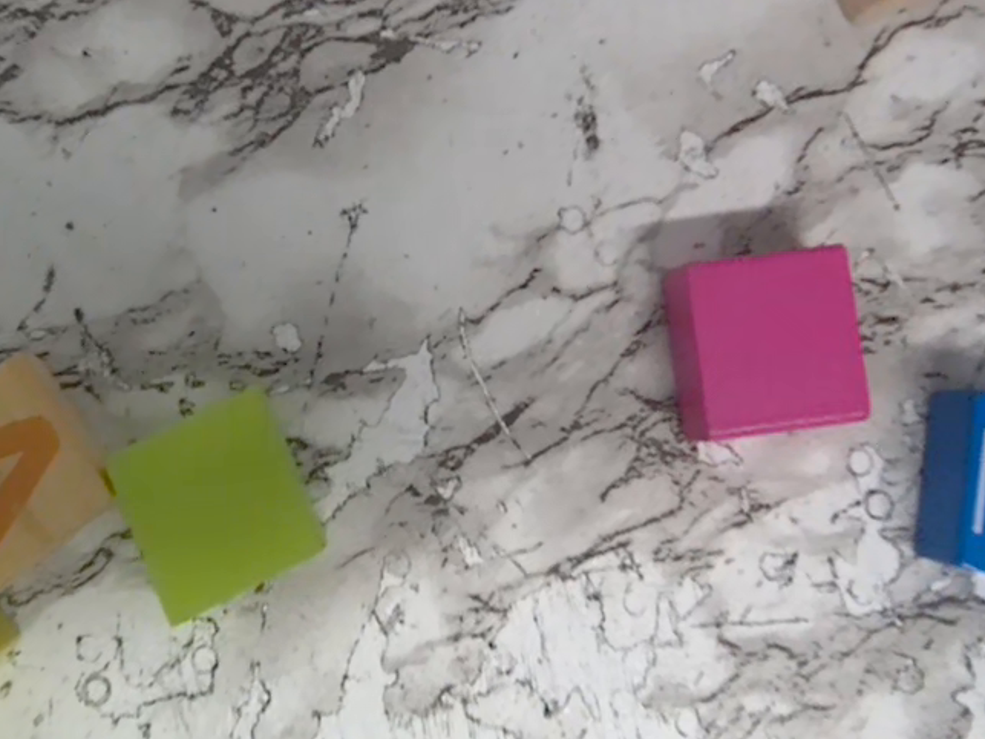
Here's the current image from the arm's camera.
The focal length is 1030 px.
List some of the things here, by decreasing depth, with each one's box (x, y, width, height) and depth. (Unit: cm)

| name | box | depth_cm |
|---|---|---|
| magenta cube | [665, 245, 207, 197] | 18.3 |
| lime green cube | [106, 391, 220, 233] | 18.0 |

